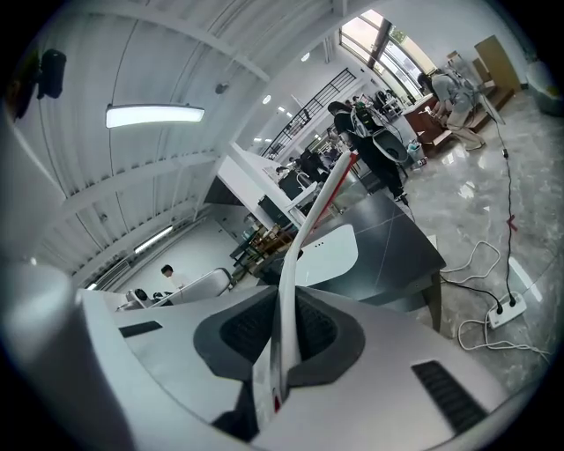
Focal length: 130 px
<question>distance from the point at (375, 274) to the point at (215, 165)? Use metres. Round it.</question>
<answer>That's roughly 3.33 metres.</answer>
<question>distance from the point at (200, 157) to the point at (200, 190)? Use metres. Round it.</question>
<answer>That's roughly 1.28 metres.</answer>
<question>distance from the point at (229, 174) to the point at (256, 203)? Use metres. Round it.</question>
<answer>That's roughly 1.03 metres.</answer>
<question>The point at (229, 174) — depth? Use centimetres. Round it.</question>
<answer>Depth: 320 centimetres.</answer>
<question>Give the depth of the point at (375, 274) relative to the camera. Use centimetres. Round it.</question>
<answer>I'd estimate 27 centimetres.</answer>
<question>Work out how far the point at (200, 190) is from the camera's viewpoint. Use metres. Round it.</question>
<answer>Depth: 3.31 metres.</answer>
